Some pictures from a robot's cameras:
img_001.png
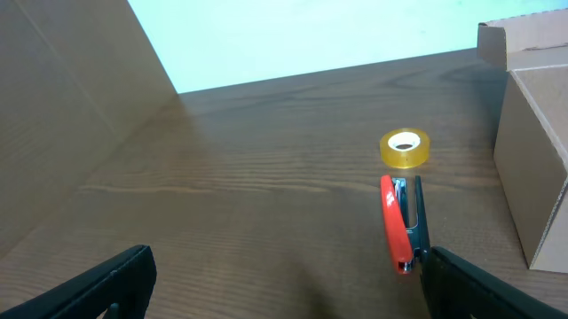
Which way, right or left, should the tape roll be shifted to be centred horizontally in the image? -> left
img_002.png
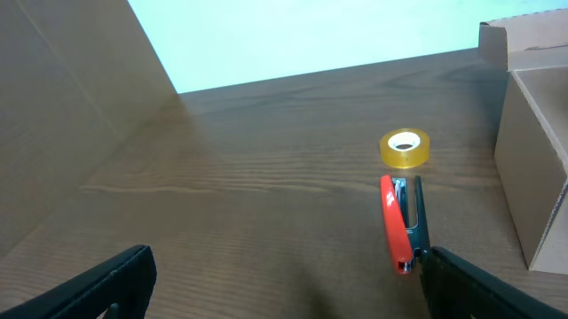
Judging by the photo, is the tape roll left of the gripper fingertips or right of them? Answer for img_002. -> right
